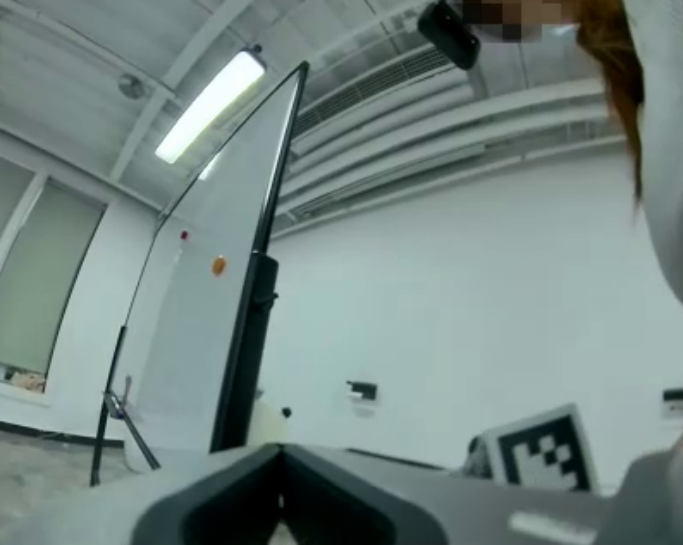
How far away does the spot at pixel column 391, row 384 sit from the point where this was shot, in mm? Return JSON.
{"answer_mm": 1415}

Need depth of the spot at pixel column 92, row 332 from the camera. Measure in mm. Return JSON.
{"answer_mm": 1651}

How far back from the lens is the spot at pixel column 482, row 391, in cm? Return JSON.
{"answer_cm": 119.1}

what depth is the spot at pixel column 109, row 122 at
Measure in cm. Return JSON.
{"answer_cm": 154.6}

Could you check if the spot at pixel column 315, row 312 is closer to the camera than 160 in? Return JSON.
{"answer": true}

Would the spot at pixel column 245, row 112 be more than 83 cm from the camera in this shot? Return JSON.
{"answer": true}

